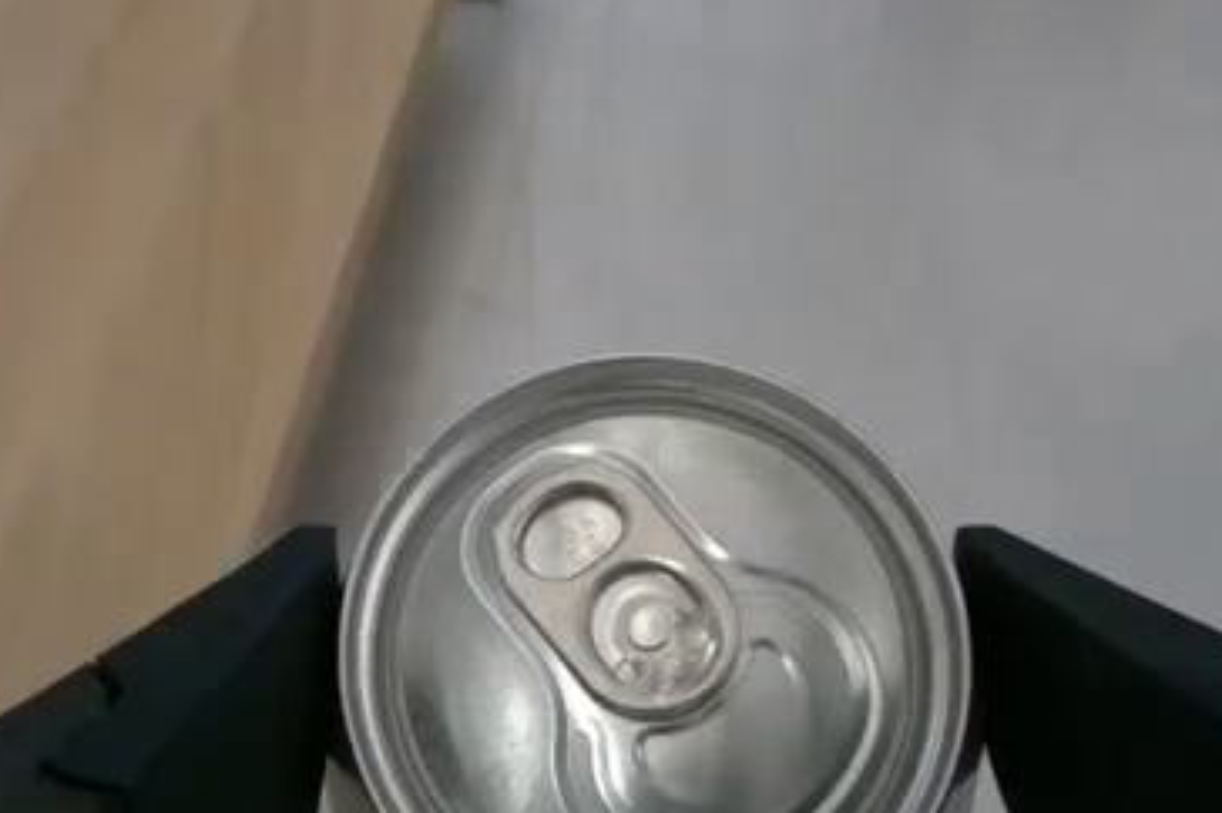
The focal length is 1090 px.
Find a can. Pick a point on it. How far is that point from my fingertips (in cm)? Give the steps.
Where the fingertips would meet: pixel (651, 584), depth ≈ 11.0 cm
Can: pixel (656, 781), depth ≈ 9.0 cm
Forward = object depth - fingertip depth = 9.0 - 11.0 = -2.0 cm
Right of the fingertips ≈ -0.1 cm
Down from the fingertips ≈ 1.3 cm
Total distance = √(forward² + right² + down²) = √((-2.0)² + (-0.1)² + 1.3²) = 2.4 cm
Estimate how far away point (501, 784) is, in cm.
9.0
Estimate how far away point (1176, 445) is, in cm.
24.9
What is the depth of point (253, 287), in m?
0.23
